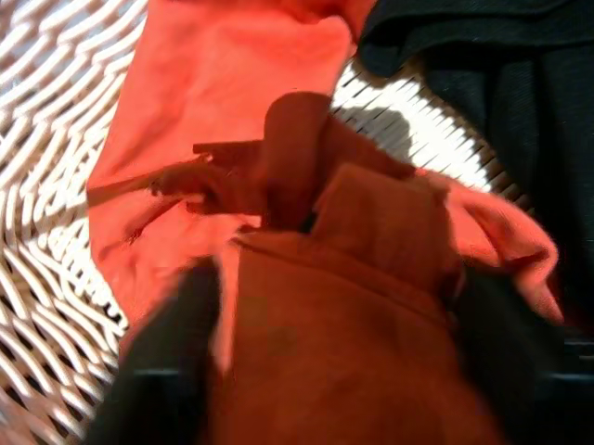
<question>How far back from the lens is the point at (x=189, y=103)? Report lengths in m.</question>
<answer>0.214m or so.</answer>
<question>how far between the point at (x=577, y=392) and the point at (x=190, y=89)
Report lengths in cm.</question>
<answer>Around 21.7cm.</answer>
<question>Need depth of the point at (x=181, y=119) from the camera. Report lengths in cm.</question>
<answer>About 21.2cm.</answer>
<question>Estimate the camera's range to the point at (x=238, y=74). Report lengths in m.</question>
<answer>0.212m or so.</answer>
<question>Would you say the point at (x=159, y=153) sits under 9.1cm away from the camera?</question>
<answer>No</answer>
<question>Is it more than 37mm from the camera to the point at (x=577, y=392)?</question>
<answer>Yes</answer>
